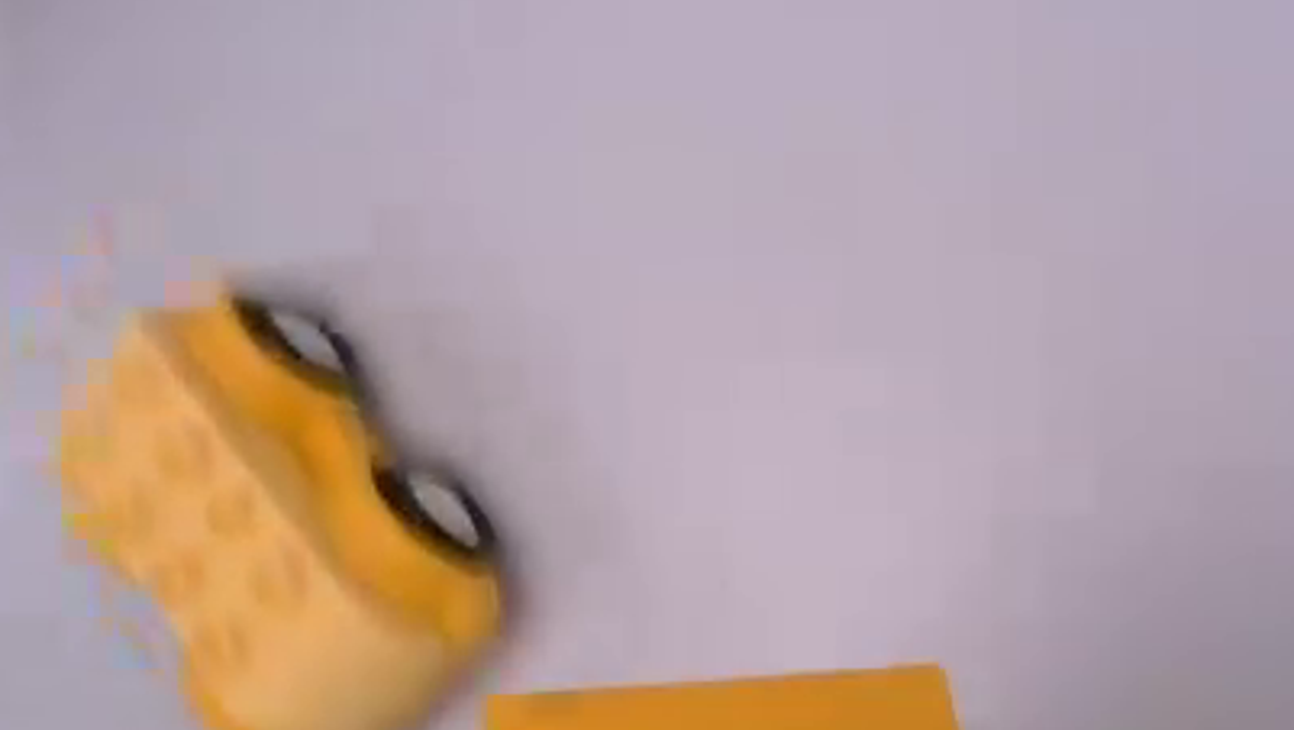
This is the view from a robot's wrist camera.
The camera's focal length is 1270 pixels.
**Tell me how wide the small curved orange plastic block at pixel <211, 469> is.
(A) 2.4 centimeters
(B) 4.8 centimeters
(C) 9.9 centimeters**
B

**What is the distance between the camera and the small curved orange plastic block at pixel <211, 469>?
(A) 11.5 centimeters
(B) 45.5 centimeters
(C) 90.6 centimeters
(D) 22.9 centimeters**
D

